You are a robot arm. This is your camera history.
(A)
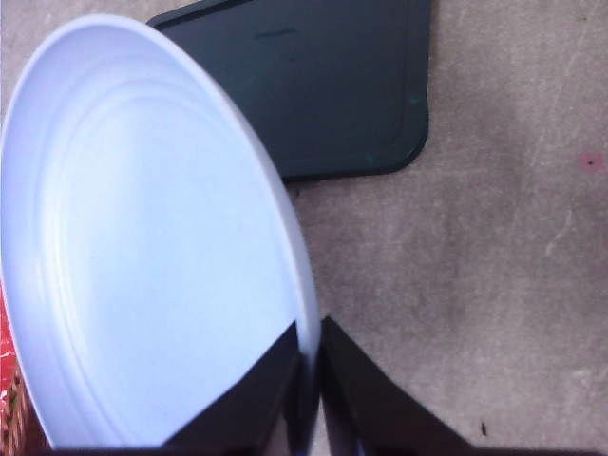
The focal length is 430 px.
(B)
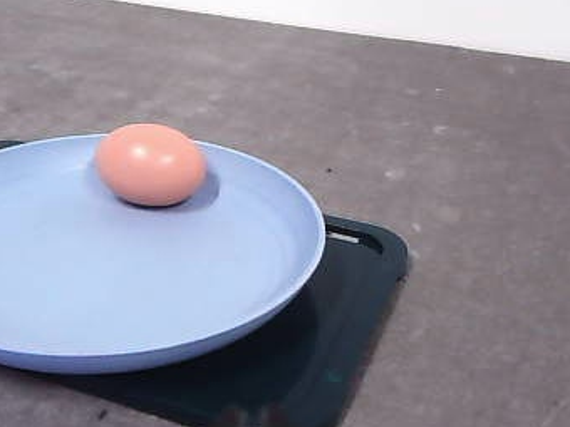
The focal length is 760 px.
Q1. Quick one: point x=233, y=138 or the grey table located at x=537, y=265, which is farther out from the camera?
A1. point x=233, y=138

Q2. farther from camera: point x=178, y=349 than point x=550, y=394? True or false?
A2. false

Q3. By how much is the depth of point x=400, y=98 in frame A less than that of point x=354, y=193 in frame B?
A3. 20.3 centimetres

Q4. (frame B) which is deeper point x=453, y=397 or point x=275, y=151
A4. point x=275, y=151

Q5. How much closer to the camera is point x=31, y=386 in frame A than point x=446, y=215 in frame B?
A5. 22.6 centimetres

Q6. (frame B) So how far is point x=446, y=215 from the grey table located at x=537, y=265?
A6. 6.1 centimetres

